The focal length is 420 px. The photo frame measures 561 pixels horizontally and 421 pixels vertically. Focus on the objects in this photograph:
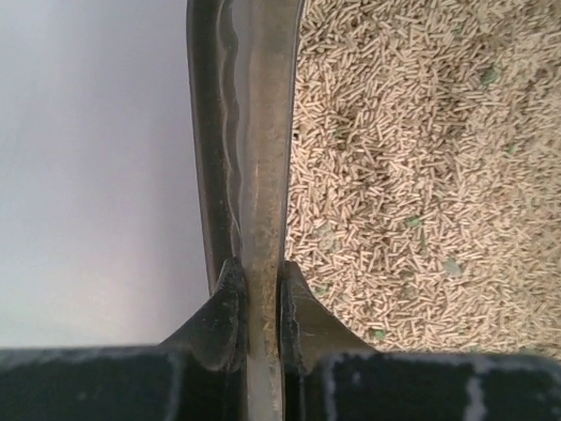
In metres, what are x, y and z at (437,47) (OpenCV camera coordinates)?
(0.072, -0.075, 0.193)

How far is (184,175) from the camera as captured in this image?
0.638 feet

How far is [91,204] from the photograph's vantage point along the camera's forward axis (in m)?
0.19

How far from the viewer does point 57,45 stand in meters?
0.18

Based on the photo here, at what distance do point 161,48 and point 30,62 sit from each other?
2.31 inches

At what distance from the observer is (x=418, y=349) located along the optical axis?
0.709 ft

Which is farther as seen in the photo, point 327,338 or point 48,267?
point 48,267

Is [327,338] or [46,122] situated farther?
[46,122]

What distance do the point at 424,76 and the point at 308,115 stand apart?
0.06 m

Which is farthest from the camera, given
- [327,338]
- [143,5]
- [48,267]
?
[48,267]

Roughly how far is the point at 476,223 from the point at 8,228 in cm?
23.0

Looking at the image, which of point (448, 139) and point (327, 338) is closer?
point (327, 338)

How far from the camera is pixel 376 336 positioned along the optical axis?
8.25 inches

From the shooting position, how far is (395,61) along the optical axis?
7.56 inches

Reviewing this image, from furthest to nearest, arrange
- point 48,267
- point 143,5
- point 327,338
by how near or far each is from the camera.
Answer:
point 48,267 → point 143,5 → point 327,338

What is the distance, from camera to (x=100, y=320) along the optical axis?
20.7cm

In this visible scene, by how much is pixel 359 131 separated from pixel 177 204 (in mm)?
92

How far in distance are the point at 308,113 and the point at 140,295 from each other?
0.392 feet

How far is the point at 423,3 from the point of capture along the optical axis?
18.8cm

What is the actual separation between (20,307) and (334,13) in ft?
0.69

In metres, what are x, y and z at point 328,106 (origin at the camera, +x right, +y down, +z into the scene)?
(0.022, -0.048, 0.192)

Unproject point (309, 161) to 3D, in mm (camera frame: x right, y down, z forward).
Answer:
(13, -23, 196)

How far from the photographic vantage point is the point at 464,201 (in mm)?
207
